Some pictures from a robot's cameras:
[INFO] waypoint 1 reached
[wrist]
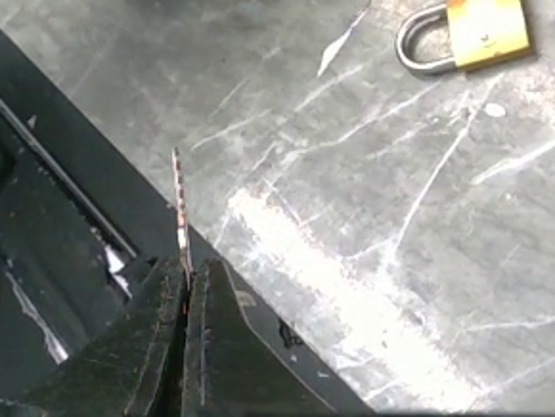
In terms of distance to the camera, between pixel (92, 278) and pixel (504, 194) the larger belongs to pixel (92, 278).
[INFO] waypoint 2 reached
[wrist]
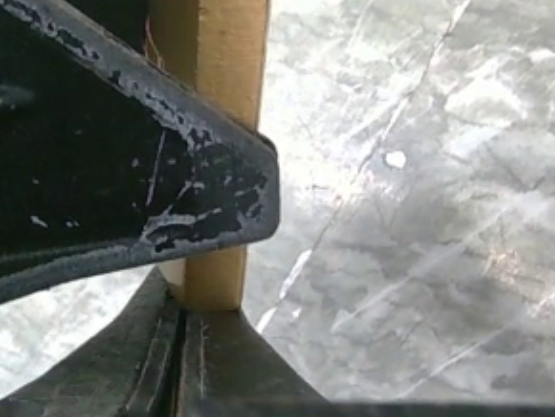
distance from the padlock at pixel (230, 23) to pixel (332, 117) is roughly 180 millimeters
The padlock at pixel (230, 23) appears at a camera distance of 91 millimeters.
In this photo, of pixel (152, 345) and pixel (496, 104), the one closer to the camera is pixel (152, 345).
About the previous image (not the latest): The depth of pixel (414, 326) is 329 millimeters.
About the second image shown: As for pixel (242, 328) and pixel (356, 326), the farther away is pixel (356, 326).
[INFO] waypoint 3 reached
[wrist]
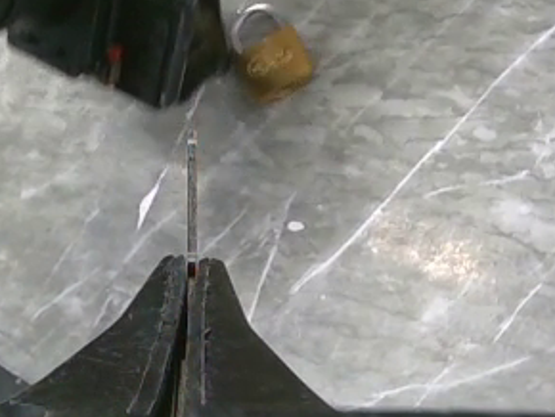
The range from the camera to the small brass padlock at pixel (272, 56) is 389 millimeters.
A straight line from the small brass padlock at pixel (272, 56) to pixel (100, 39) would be 97 millimeters long.
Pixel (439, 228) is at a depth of 348 millimeters.
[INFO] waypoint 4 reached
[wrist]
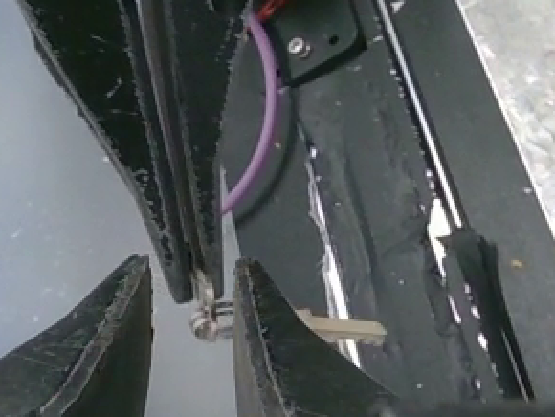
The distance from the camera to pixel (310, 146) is 425 millimeters.
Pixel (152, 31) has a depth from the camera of 134 millimeters.
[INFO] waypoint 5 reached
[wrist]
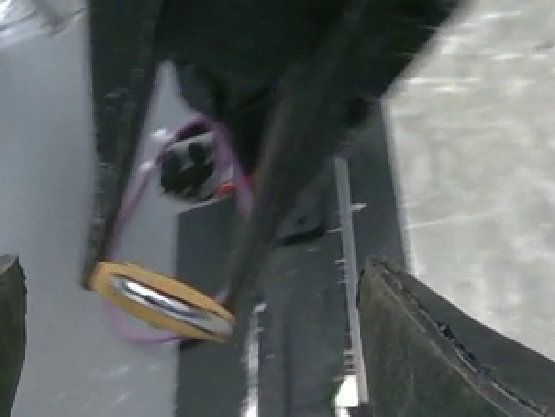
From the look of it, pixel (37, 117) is 724 millimeters from the camera.
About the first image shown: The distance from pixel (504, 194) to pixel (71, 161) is 261 millimeters.
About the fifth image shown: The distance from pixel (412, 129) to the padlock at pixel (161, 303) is 373 millimeters.
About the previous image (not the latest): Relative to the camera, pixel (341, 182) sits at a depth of 407 millimeters.
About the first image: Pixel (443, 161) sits 335 millimeters from the camera.
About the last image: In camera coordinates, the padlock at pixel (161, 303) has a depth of 199 millimeters.
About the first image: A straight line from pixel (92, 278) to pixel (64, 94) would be 126 millimeters long.
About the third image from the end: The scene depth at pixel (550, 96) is 346 millimeters.
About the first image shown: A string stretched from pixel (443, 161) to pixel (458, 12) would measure 65 millimeters.
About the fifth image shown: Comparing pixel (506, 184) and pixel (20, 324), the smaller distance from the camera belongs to pixel (20, 324).
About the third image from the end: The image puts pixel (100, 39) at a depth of 329 millimeters.
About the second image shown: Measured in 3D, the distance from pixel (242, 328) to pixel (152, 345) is 14 millimeters.
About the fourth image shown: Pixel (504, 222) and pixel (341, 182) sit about 89 millimeters from each other.
